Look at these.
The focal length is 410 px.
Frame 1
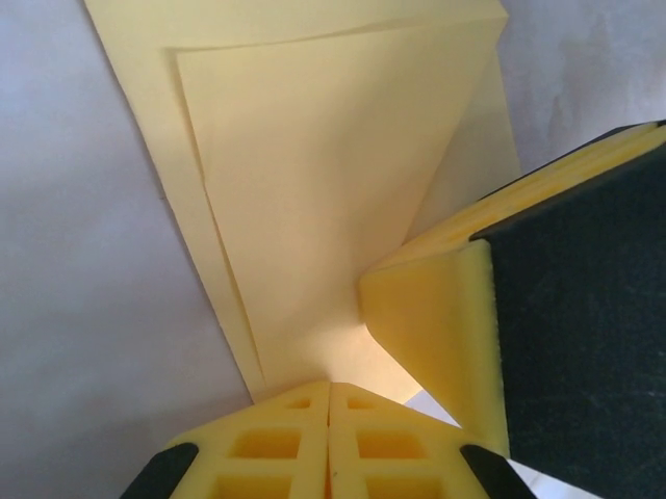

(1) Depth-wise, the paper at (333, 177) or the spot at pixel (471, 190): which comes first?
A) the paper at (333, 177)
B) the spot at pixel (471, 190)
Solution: A) the paper at (333, 177)
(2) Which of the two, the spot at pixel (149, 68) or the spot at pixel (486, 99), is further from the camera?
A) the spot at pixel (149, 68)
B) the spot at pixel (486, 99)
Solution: B) the spot at pixel (486, 99)
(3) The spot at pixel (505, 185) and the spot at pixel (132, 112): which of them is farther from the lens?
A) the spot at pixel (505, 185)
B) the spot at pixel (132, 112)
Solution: A) the spot at pixel (505, 185)
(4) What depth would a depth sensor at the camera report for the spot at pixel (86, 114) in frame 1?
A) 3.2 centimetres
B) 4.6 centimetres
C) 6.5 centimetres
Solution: C) 6.5 centimetres
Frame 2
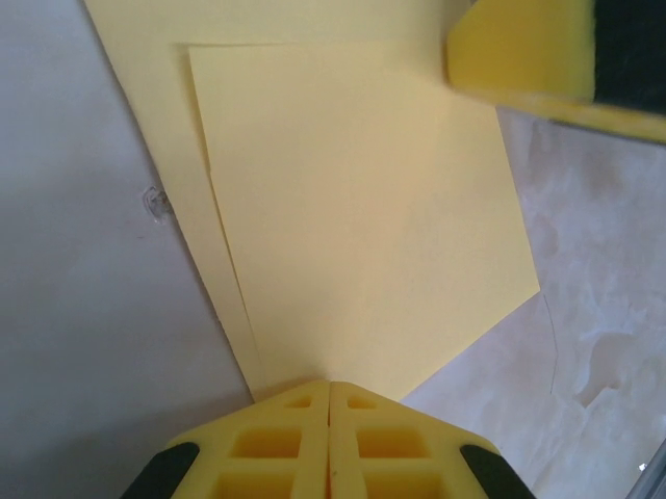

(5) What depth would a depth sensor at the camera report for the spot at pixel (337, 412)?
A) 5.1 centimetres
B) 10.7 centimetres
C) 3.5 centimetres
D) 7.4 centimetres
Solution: D) 7.4 centimetres
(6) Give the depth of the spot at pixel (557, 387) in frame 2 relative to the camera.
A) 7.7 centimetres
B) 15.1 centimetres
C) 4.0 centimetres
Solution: B) 15.1 centimetres
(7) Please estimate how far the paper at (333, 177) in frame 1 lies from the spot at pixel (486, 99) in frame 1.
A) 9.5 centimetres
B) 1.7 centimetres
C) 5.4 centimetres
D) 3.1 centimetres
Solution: C) 5.4 centimetres
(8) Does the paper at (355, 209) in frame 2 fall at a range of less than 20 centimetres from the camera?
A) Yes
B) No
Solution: A) Yes
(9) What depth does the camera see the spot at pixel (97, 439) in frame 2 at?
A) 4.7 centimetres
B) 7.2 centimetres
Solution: B) 7.2 centimetres
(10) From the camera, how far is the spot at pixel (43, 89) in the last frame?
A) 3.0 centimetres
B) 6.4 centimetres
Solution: B) 6.4 centimetres
